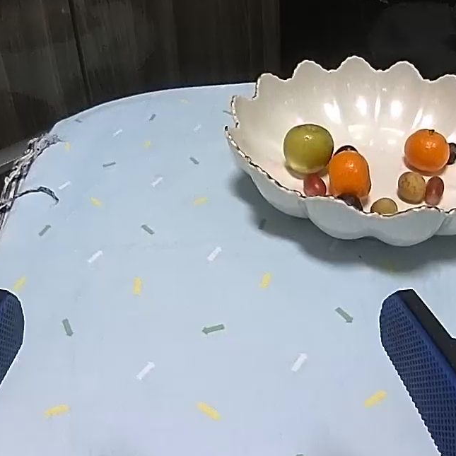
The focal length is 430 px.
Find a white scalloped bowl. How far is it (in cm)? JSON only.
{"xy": [391, 226], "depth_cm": 27.2}
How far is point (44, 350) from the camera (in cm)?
26.6
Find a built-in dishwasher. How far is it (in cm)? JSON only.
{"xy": [440, 28], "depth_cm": 55.3}
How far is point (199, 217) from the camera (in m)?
0.377
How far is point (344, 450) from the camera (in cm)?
19.3
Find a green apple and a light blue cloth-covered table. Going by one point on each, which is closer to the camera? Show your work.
Green apple: pixel (307, 148), depth ≈ 38.5 cm
Light blue cloth-covered table: pixel (207, 325), depth ≈ 28.1 cm
Compare the depths: 28.1 < 38.5
Answer: light blue cloth-covered table
